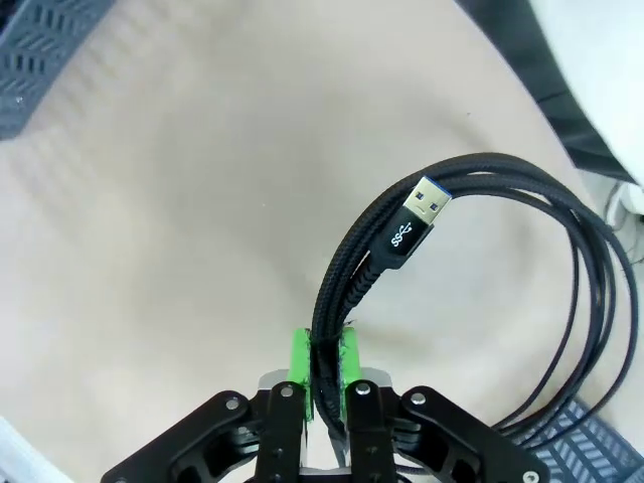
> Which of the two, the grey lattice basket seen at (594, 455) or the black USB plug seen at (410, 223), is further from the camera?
The grey lattice basket.
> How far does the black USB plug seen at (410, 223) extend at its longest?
34 millimeters.
